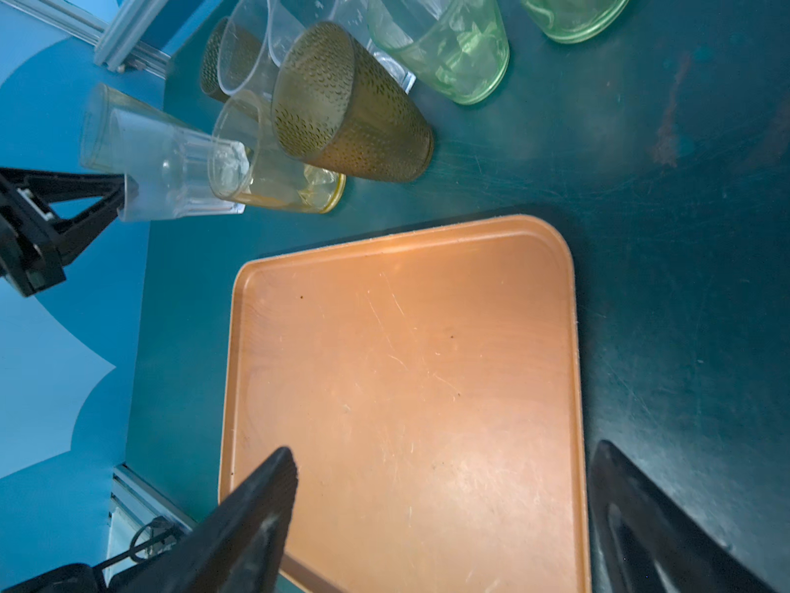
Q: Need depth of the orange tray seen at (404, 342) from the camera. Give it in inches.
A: 10.1 in.
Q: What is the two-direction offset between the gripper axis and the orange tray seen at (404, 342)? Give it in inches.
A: 0.8 in left / 2.9 in down.
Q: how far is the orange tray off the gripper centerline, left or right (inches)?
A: 0.8 in left.
